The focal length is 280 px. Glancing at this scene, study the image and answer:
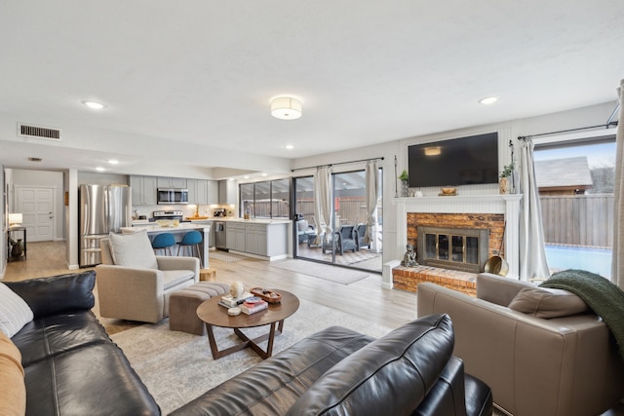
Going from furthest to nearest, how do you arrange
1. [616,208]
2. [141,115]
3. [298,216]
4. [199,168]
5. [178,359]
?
[199,168]
[298,216]
[141,115]
[178,359]
[616,208]

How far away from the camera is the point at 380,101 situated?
9.48ft

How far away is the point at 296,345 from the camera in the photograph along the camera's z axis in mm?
1728

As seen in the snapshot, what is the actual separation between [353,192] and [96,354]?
16.3 ft

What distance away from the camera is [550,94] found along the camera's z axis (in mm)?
2762

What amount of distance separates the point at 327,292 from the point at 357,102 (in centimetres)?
266

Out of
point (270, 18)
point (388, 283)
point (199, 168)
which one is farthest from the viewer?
point (199, 168)

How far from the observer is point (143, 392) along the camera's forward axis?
1259 millimetres

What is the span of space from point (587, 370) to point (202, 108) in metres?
3.61

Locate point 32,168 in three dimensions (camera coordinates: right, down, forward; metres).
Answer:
(-6.01, -0.86, 5.99)

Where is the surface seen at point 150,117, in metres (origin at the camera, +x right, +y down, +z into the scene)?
(-1.89, -1.06, 3.26)

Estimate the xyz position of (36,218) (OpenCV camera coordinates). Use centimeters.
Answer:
(-912, 36, 922)

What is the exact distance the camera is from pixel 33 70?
2.14m

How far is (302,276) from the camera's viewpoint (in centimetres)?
506

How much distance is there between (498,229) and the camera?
146 inches

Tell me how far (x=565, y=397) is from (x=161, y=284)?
3.32 m

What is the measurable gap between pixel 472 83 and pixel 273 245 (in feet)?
16.7

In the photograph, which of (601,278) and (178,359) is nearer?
(601,278)

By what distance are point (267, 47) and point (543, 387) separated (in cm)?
256

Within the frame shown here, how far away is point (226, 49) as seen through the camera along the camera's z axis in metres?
1.91

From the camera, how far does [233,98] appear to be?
109 inches

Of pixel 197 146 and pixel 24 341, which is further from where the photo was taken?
pixel 197 146

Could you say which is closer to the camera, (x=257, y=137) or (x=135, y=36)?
(x=135, y=36)
